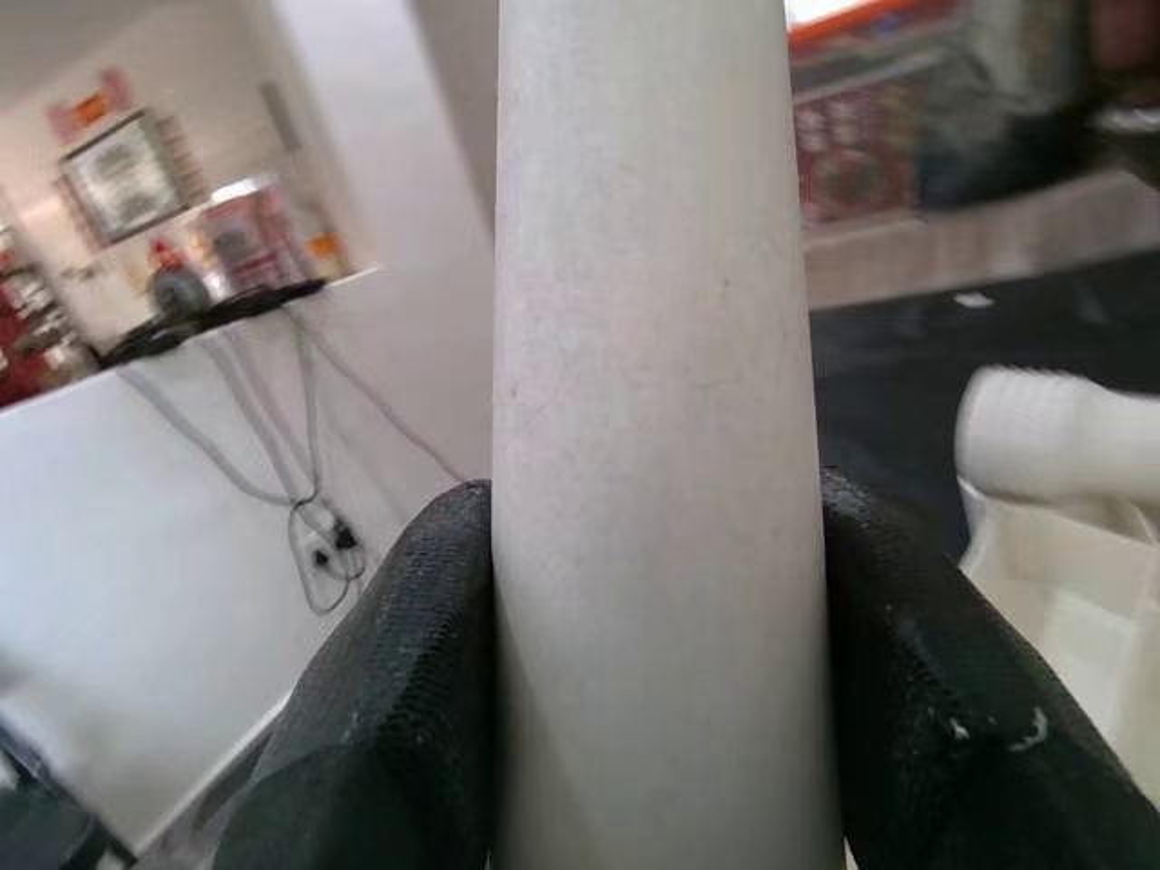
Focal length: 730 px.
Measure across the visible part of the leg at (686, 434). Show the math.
Actual size: about 3.3 cm
Opposite edges: (494, 440), (816, 430)
Size in the image = sqrt((816 - 494)^2 + (440 - 430)^2) = 322 px
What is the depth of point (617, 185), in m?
0.07
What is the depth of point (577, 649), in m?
0.07
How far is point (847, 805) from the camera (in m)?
0.07
